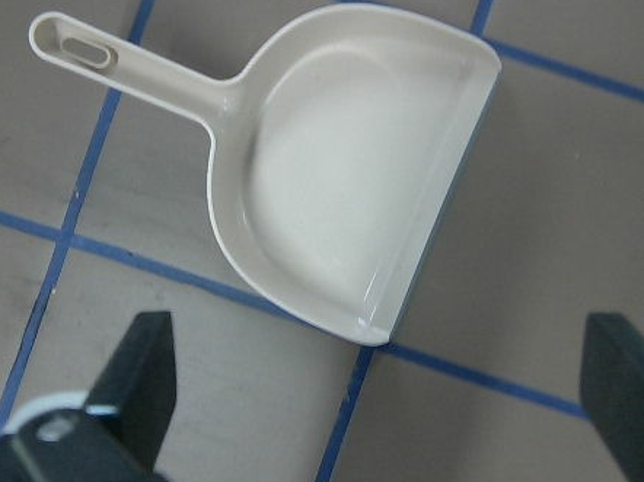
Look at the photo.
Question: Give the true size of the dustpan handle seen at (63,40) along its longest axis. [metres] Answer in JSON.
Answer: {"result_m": 0.156}

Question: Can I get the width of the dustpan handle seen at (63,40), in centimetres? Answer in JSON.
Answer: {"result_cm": 3.3}

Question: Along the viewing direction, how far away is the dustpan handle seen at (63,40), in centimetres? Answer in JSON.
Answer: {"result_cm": 50.2}

